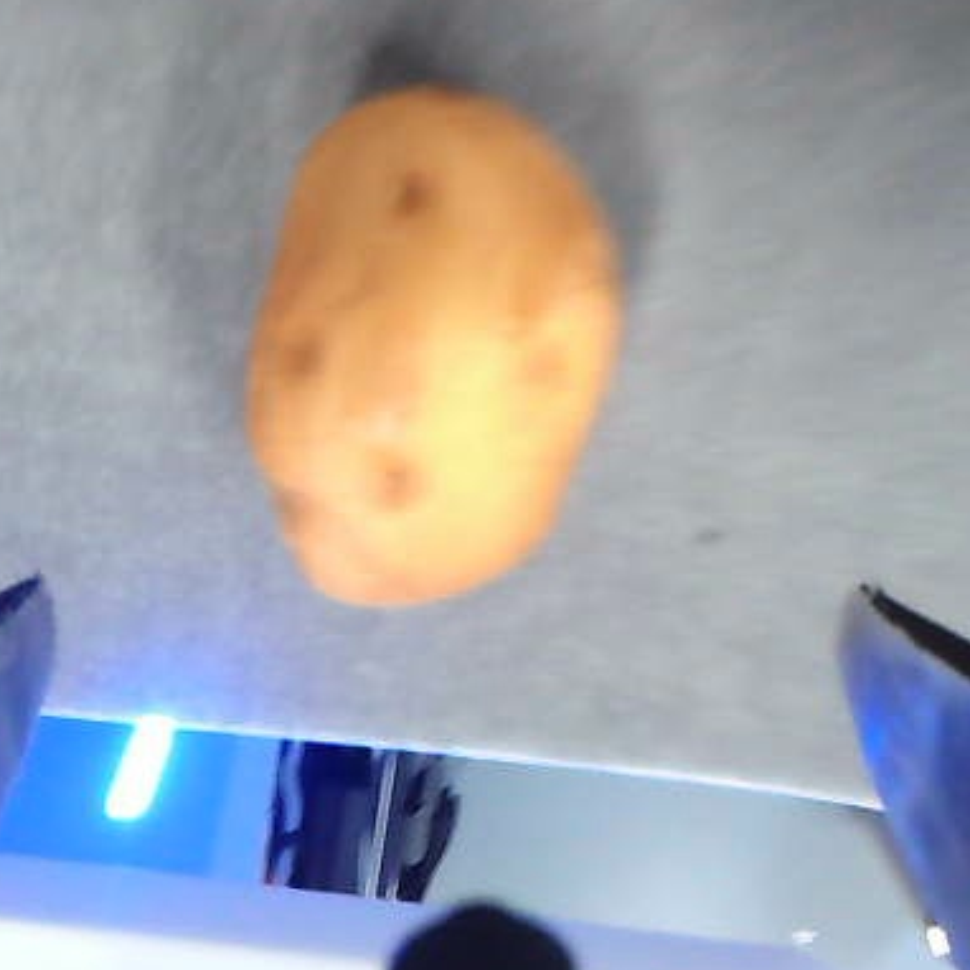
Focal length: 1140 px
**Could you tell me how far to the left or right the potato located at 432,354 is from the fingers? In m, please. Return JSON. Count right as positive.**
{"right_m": -0.006}

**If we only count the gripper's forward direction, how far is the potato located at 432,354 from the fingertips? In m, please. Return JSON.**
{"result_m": 0.065}

